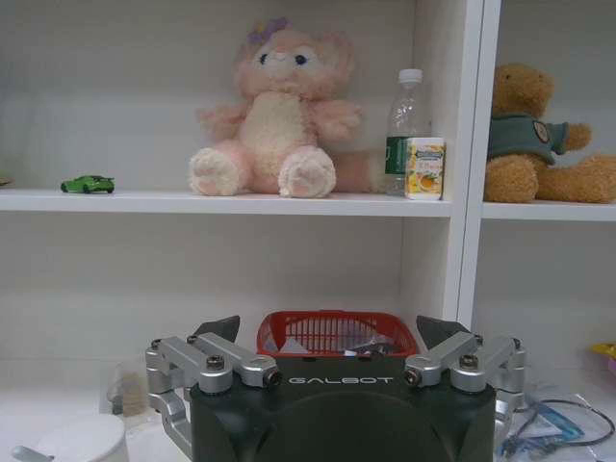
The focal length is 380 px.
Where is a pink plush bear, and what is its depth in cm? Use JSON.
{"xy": [277, 115], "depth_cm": 55.4}
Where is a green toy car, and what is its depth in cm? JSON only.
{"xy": [88, 184], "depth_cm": 51.3}
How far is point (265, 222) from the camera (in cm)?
71.3
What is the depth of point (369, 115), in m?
0.674
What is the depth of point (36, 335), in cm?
75.6
